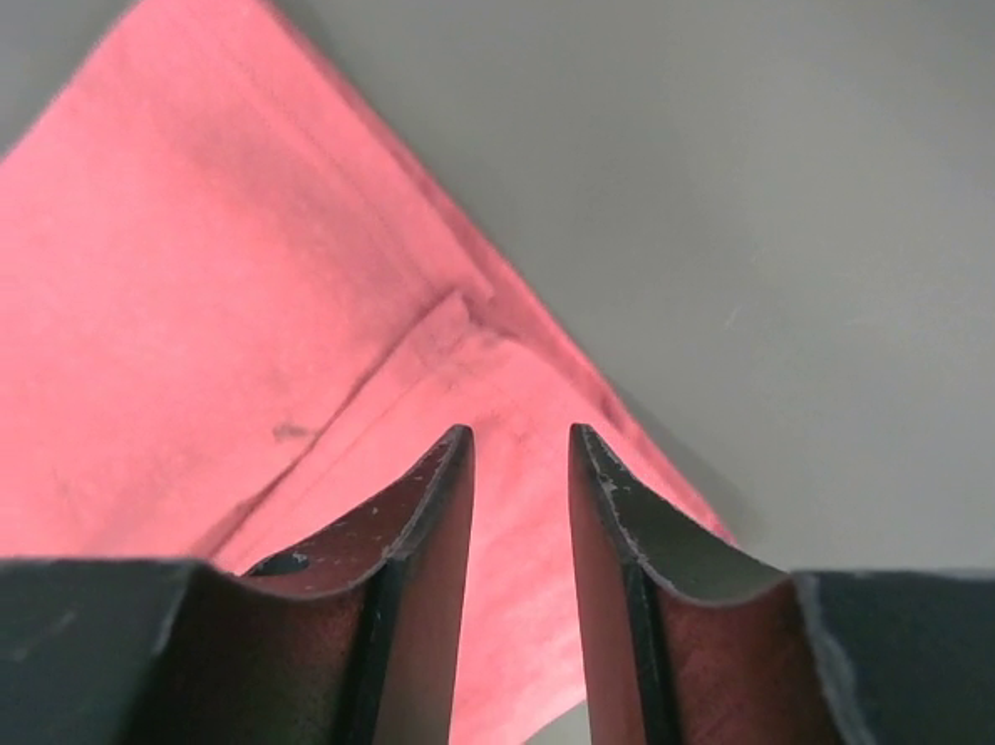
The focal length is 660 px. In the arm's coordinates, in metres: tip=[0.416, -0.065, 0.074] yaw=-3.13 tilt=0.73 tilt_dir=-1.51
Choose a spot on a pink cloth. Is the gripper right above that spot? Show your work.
Pink cloth: at (255, 310)
Where the gripper would land: (528, 394)
Offset right in the image ≈ -0.079 m
Offset up in the image ≈ 0.025 m
Image right, in the arm's axes = (cos(yaw), sin(yaw)) = (cos(-3.13), sin(-3.13)) = (-1.000, -0.012)
Image up, in the arm's axes = (-sin(yaw), cos(yaw)) = (0.012, -1.000)
Move = offset right · image right + offset up · image up = -0.079 · (-1.000, -0.012) + 0.025 · (0.012, -1.000) = (0.079, -0.024) m
Target = tip + move = (0.416, -0.065) + (0.079, -0.024) = (0.495, -0.089) m
Distance to move = √(0.079² + (-0.024)²) = 0.083 m
Lined up (within 0.02 m)? 0.083 ≥ 0.02, so no
